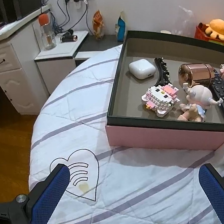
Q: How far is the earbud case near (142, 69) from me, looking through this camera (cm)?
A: 26.2 cm
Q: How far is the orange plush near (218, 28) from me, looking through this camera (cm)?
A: 80.2 cm
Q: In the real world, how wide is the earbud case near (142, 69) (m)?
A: 0.046 m
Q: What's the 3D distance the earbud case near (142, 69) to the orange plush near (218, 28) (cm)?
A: 94.6 cm
